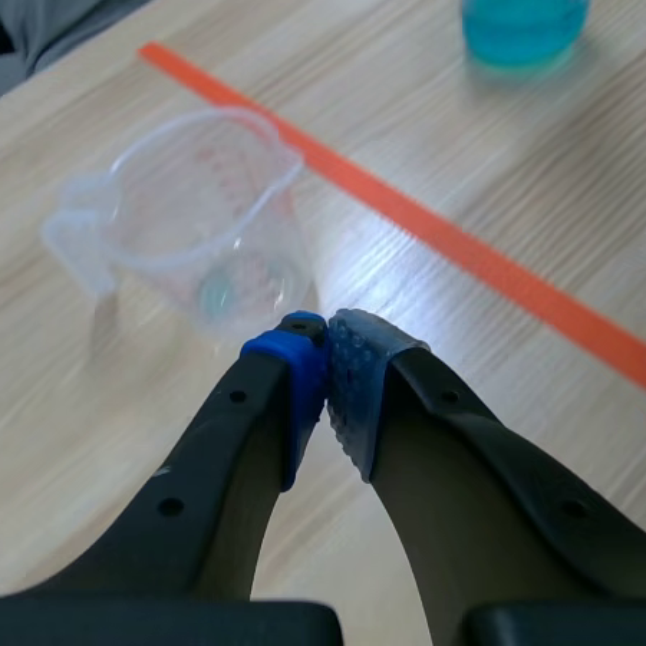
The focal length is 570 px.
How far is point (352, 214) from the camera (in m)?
0.330
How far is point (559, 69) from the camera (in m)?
0.357
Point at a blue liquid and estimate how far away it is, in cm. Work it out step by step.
Location: (526, 10)
Edges: (464, 20), (587, 7)
Size in pixels = sqrt((587 - 464)**2 + (20 - 7)**2) = 124 px
Actual size ~ 7.2 cm
Distance = focal length * actual size / size in pixels = 570 * 7.2 / 124 = 33.1 cm
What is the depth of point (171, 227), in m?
0.312
